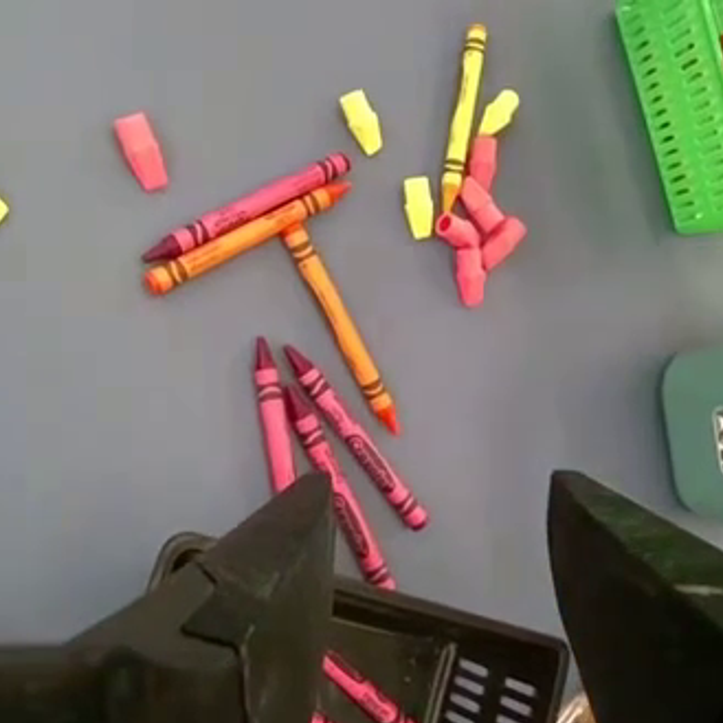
which way does the black basket at [473, 671] need to move to get to the orange crayon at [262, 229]? left or right?
left

If the black basket at [473, 671] is your reference, is the orange crayon up or down in this image?
up

